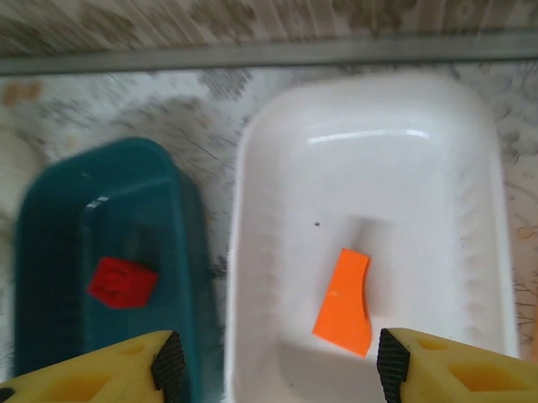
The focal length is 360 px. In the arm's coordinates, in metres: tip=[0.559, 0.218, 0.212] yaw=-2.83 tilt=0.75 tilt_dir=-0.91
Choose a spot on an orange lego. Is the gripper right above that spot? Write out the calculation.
Orange lego: at (343, 322)
Spot straight below the gripper: (350, 320)
Error right in the image ≈ -0.004 m
Error up in the image ≈ -0.001 m
Image right, in the arm's axes = (cos(yaw), sin(yaw)) = (cos(-2.83), sin(-2.83)) = (-0.952, -0.307)
Image up, in the arm's axes = (-sin(yaw), cos(yaw)) = (0.307, -0.952)
Move = error right × image right + error up × image up = -0.004 × (-0.952, -0.307) + (-0.001) × (0.307, -0.952) = (0.004, 0.002) m
New position = tip + move = (0.559, 0.218) + (0.004, 0.002) = (0.563, 0.220) m
Length of the move = √(0.004² + 0.002²) = 0.004 m
Lined up (within 0.02 m)? 0.004 < 0.02, so yes
